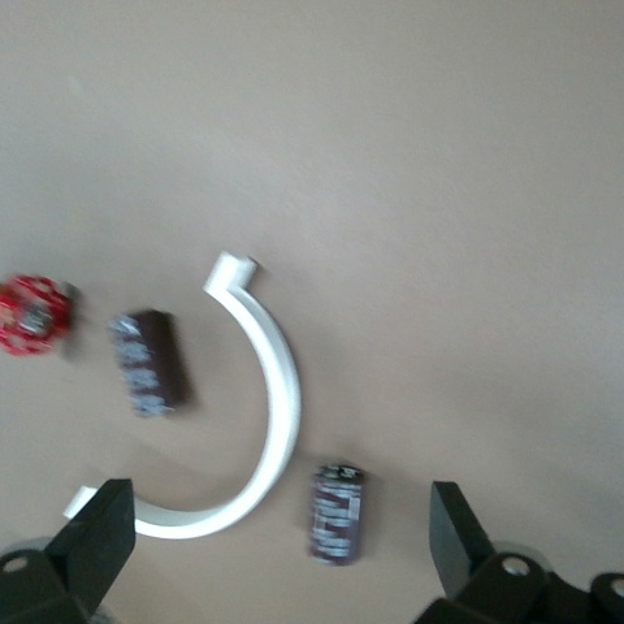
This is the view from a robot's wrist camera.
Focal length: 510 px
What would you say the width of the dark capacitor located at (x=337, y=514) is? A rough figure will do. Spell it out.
three centimetres
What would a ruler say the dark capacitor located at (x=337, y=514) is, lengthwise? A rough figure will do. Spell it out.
five centimetres
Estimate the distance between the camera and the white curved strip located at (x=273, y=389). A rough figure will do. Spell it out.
twenty-eight centimetres
